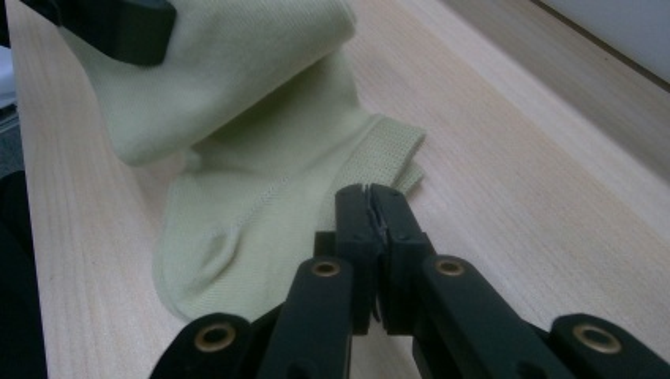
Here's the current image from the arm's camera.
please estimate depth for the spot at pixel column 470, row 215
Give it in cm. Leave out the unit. 11.9
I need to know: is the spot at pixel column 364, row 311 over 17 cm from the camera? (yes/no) No
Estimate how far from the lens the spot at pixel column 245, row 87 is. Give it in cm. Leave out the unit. 9.7
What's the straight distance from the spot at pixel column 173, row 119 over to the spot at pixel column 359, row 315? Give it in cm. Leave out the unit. 7.4
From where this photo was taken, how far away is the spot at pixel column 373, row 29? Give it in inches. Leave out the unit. 6.5
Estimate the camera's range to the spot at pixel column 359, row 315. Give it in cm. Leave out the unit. 7.3
